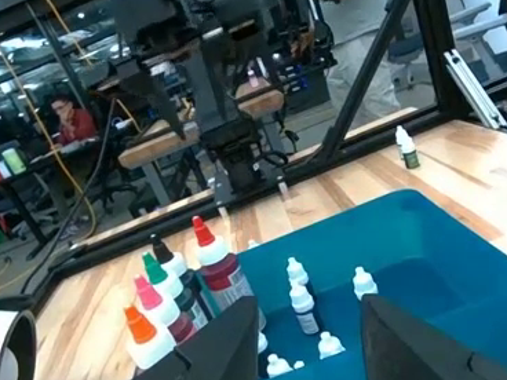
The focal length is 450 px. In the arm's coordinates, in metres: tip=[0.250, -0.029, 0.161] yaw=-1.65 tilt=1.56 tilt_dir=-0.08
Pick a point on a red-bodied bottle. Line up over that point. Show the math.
Red-bodied bottle: at (221, 270)
Spot straight below the gripper: below the image
Offset right in the image ~ -0.087 m
Offset up in the image ~ 0.255 m
Image right, in the arm's axes = (cos(yaw), sin(yaw)) = (cos(-1.65), sin(-1.65)) = (-0.079, -0.997)
Image up, in the arm's axes = (-sin(yaw), cos(yaw)) = (0.997, -0.079)
Move = offset right * image right + offset up * image up = -0.087 * (-0.079, -0.997) + 0.255 * (0.997, -0.079) = (0.261, 0.067) m
Target = tip + move = (0.250, -0.029) + (0.261, 0.067) = (0.511, 0.038) m
Distance to move = sqrt(0.261**2 + 0.067**2) = 0.269 m
Lined up before moving (within 0.02 m)? 0.269 >= 0.02, so no
